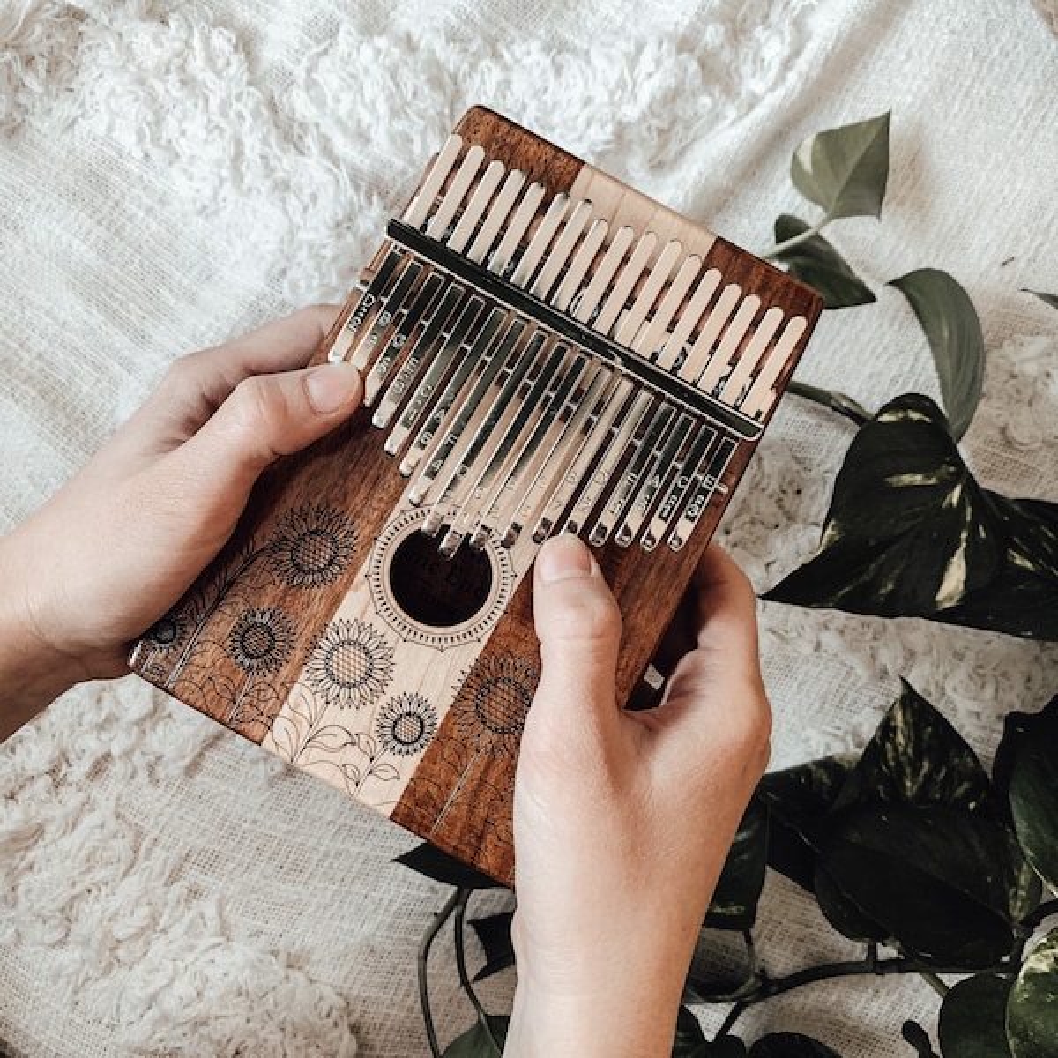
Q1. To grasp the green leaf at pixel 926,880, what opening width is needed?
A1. Approximately 1.7 in

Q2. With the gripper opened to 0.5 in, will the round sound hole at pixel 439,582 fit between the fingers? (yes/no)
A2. No

